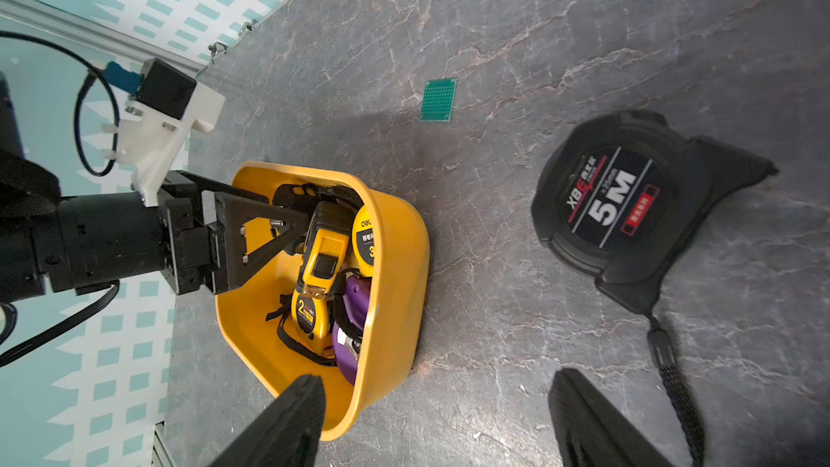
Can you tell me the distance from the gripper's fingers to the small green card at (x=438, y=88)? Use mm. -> about 210 millimeters
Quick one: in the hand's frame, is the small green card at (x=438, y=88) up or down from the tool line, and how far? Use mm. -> 66 millimeters up
